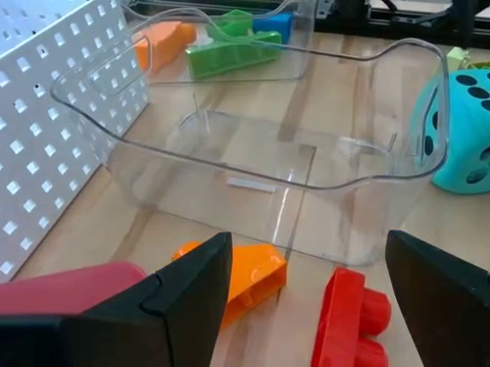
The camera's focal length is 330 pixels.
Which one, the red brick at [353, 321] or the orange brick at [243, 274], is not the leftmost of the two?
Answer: the red brick
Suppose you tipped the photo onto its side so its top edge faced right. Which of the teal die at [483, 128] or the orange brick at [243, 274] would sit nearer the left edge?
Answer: the orange brick
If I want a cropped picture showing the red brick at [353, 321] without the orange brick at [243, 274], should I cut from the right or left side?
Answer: left
